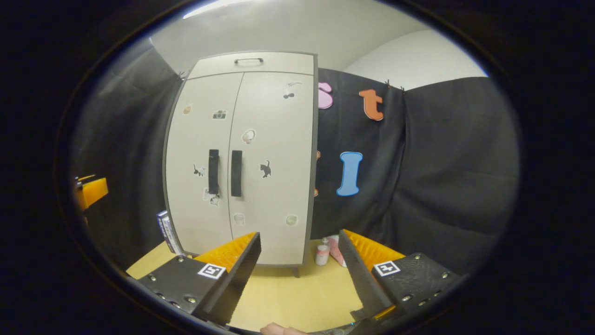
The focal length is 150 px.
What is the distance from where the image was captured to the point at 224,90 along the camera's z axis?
410 mm

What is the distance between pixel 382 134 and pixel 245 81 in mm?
894

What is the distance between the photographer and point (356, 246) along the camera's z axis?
0.111 metres

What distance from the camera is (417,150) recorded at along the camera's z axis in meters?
0.778

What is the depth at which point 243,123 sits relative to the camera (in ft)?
1.413

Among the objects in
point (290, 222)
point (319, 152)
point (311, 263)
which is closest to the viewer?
point (290, 222)

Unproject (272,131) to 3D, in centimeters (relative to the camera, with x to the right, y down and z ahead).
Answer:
(-8.2, -13.8, 44.6)

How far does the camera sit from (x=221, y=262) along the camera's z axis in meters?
0.081

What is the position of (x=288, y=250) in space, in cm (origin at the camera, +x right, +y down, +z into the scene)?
(-3.8, 34.4, 50.0)

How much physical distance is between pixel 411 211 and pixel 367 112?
32.63 inches

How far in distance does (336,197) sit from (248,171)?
2.165 ft

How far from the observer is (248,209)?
458 mm

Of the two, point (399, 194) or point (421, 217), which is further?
point (399, 194)

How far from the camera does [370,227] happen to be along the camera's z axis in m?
1.005

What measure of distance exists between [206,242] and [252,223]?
23.9cm

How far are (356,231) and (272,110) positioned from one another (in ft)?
3.525

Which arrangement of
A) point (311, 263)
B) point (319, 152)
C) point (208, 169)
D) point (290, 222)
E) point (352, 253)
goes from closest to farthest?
1. point (352, 253)
2. point (208, 169)
3. point (290, 222)
4. point (311, 263)
5. point (319, 152)

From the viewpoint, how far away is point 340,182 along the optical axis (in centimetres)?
91.7

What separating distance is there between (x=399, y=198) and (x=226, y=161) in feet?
3.626

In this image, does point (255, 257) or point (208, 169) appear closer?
point (255, 257)

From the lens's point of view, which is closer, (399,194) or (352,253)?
(352,253)

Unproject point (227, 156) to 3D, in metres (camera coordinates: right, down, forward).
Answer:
(-0.223, -0.053, 0.431)

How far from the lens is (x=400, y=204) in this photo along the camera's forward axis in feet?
2.884
